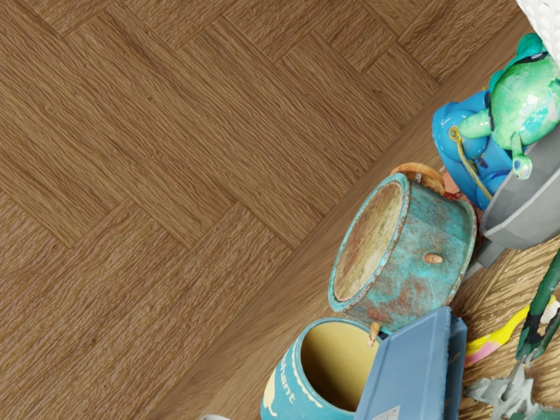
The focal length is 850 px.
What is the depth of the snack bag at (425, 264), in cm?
78.9
